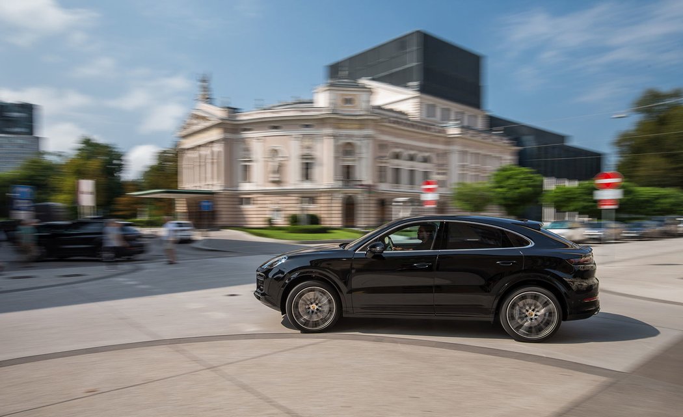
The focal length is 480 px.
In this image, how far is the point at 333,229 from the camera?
150ft

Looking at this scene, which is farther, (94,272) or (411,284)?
(94,272)

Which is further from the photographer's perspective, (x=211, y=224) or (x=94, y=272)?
(x=211, y=224)

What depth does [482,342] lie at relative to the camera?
616cm

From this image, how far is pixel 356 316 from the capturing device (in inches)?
258

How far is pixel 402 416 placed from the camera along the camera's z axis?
12.8 feet

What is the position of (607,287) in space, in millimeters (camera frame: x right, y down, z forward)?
(6160, 1835, 11117)

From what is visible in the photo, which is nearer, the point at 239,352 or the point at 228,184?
the point at 239,352

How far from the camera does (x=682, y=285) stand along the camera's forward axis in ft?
37.4

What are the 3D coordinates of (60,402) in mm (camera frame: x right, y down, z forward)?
(-2442, 1682, 4172)

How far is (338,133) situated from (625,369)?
47.7 m

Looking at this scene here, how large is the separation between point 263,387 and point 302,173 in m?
47.9

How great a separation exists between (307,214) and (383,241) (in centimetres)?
4299

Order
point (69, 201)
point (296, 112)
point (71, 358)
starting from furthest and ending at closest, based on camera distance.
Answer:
point (69, 201) > point (296, 112) > point (71, 358)

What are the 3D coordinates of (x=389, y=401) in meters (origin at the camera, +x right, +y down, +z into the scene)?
(0.42, 1.69, 4.21)

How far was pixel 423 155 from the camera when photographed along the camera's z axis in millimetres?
59250

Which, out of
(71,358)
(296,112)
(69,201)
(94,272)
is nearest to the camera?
(71,358)

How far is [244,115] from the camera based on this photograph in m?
52.6

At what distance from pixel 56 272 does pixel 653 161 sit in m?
67.6

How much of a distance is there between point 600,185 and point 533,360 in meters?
13.1

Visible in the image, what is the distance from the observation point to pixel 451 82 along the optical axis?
68.4 m

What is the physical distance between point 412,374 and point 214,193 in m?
49.2

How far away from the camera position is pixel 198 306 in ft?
28.5
